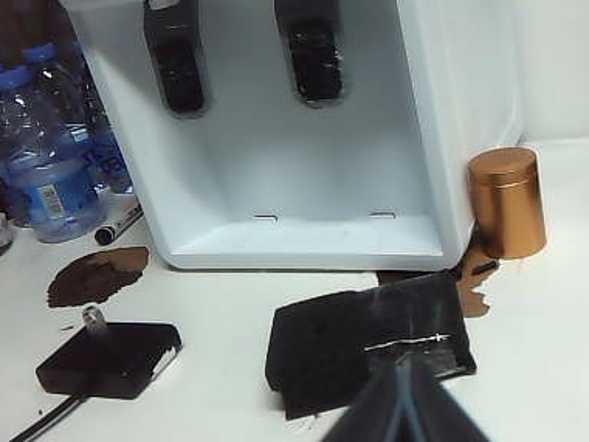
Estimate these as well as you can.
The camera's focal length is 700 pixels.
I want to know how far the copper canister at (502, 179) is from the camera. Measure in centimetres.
44.9 centimetres.

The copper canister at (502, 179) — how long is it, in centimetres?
7.2 centimetres.

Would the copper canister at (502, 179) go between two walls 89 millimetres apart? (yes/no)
Yes.

